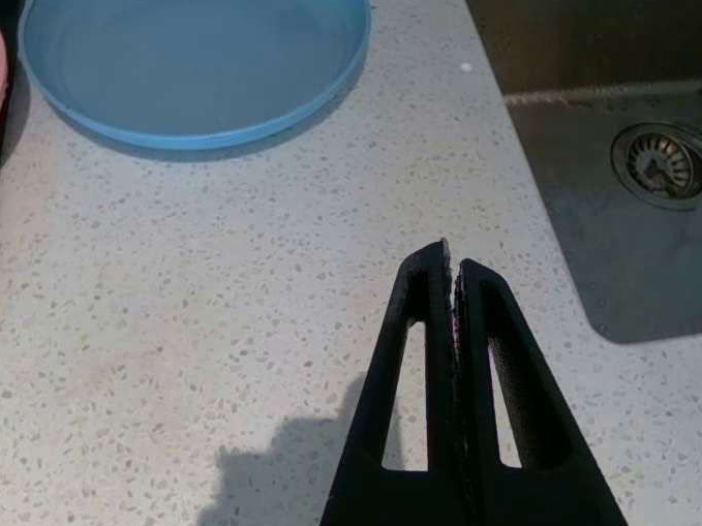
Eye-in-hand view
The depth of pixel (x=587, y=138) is 68.2 centimeters.
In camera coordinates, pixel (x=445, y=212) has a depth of 34.7 centimeters.
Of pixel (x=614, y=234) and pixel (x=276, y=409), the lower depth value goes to pixel (x=276, y=409).
